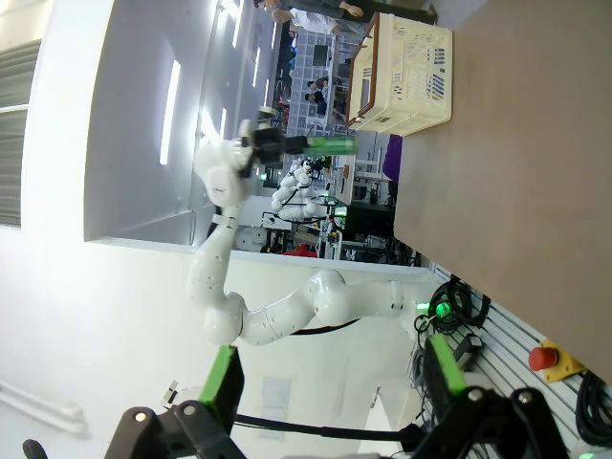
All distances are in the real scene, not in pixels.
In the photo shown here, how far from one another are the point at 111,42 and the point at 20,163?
3.710ft

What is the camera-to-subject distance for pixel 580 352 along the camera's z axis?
0.30 meters

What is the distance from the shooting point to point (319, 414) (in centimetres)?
211.9

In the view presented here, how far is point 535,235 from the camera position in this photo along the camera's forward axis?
42.9 centimetres

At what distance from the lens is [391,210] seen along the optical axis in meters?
3.37

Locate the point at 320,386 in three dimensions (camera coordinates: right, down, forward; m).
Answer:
(0.109, 0.977, 2.076)

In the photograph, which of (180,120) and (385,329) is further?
(180,120)

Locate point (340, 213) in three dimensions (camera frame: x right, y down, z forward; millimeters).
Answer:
(340, -202, 3155)

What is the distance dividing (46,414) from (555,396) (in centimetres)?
356.8

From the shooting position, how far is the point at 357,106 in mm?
1077

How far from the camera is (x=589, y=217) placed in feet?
1.05

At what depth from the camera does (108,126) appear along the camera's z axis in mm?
2066

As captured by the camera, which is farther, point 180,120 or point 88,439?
point 180,120

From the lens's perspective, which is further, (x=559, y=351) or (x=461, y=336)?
(x=461, y=336)

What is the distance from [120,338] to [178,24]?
2.88m

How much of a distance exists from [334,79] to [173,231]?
4.42 meters

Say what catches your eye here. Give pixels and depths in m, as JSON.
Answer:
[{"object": "basket", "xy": [403, 73], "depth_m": 0.723}]

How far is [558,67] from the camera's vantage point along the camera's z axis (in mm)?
357
